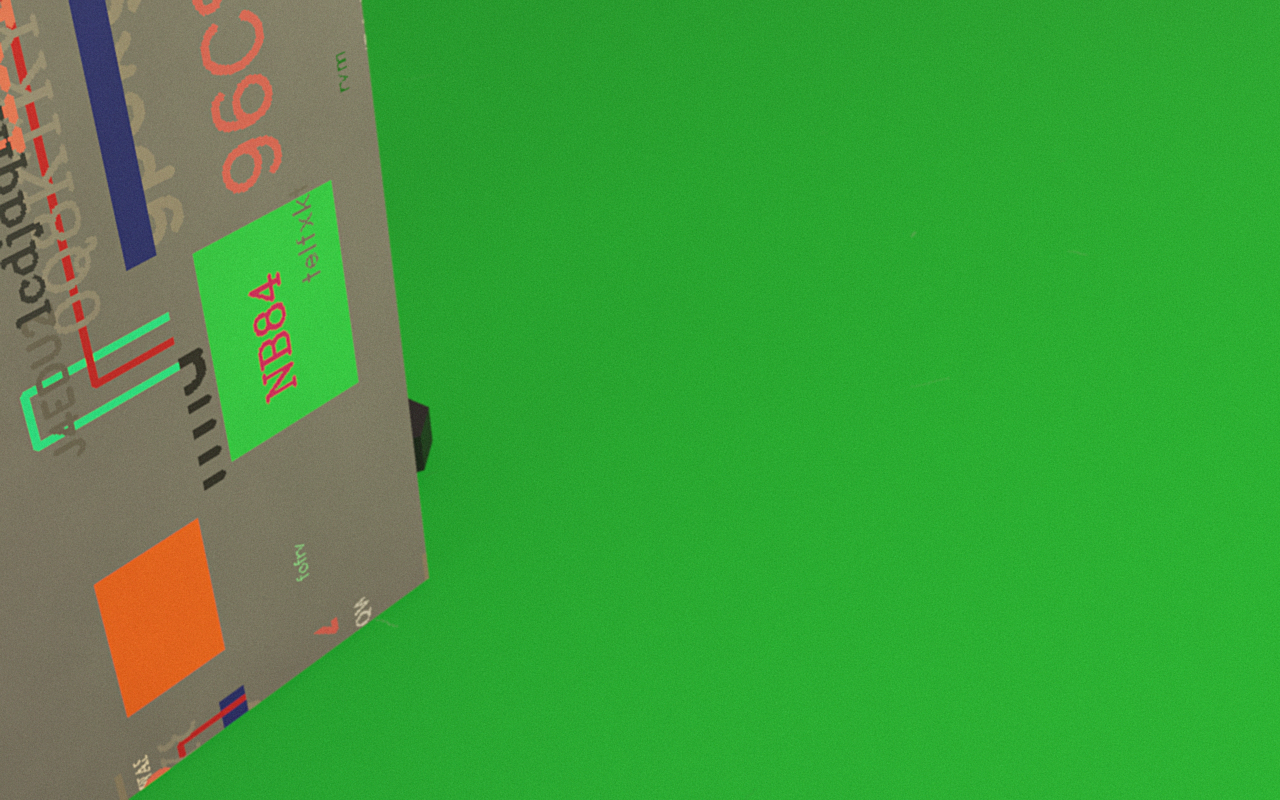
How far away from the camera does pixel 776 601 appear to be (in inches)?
15.84

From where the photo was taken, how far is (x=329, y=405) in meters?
0.364

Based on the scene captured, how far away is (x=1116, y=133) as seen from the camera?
56.3 centimetres

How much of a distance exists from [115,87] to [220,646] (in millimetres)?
117

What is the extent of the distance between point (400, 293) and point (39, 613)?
0.192m

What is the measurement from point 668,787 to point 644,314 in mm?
161

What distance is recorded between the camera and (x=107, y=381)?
31.8 centimetres

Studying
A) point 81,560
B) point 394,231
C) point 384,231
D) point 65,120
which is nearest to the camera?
point 65,120

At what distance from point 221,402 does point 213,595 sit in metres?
0.040

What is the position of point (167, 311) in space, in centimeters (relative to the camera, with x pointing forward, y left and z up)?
(32.3, 8.0, 1.5)

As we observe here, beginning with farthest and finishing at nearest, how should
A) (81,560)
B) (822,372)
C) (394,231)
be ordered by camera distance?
(394,231) → (822,372) → (81,560)

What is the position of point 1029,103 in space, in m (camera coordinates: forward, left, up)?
(0.579, -0.118, 0.090)

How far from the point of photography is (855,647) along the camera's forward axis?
0.391m

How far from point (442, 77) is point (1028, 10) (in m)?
0.194

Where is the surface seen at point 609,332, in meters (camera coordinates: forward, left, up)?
(0.485, 0.008, 0.017)

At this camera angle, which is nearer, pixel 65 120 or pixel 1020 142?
pixel 65 120

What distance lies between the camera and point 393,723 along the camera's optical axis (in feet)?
1.235

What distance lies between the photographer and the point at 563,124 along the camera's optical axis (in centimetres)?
57.6

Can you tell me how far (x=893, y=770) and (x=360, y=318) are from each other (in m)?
0.132

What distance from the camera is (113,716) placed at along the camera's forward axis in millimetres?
349

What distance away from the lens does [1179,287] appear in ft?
1.626

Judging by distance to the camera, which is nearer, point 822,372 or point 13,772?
point 13,772

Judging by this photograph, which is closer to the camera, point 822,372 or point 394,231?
point 822,372
